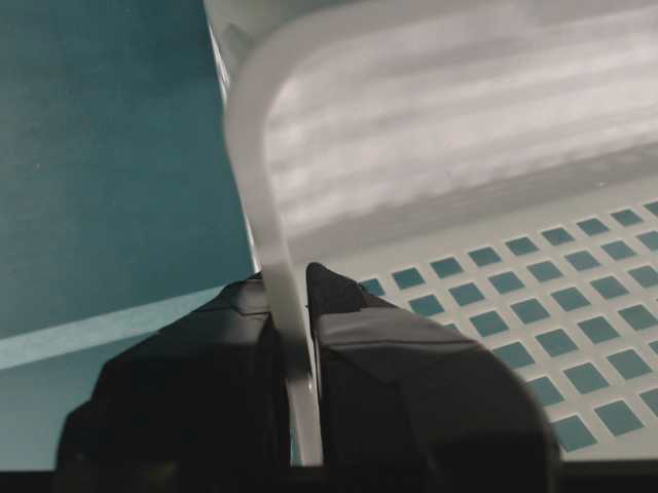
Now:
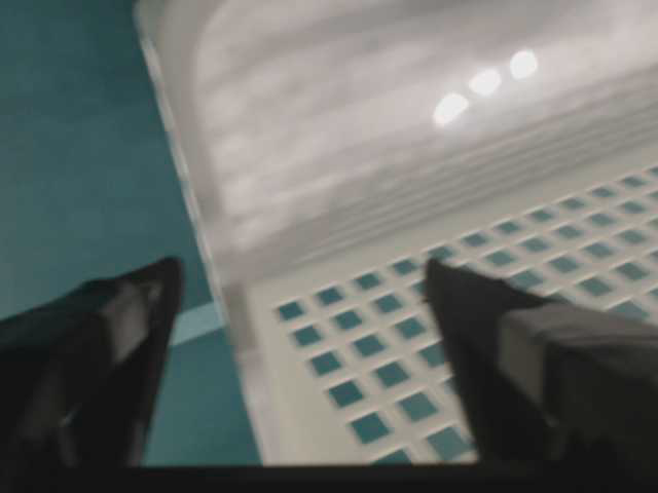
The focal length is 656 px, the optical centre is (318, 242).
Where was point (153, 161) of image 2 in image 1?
[208, 132]
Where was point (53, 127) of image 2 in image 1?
[115, 89]
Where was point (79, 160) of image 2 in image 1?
[136, 124]
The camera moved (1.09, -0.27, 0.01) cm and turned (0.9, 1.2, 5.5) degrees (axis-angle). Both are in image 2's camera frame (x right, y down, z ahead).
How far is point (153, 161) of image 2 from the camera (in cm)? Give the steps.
In image 1: (208, 132)
Lens distortion: small
Without the rotation = (208, 132) rotated by (-0.9, -1.2, -5.5) degrees = (185, 154)
Disparity in x = 185 - 153 = 32 px
Pixels from centre = 185 - 318 = -133 px
Depth = (focal length * move right - pixels from centre * move ahead) / disparity = (656 * 1.09 - (-133) * 0.01) / 32 = (715.04 - (-1.33)) / 32 = 716.37 / 32 = 22.4 cm
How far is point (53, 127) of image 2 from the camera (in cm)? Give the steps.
In image 1: (115, 89)
Lens distortion: small
Without the rotation = (115, 89) rotated by (-0.9, -1.2, -5.5) degrees = (87, 120)
Disparity in x = 87 - 53 = 34 px
Pixels from centre = 87 - 318 = -231 px
Depth = (focal length * move right - pixels from centre * move ahead) / disparity = (656 * 1.09 - (-231) * 0.01) / 34 = (715.04 - (-2.31)) / 34 = 717.35 / 34 = 21.1 cm
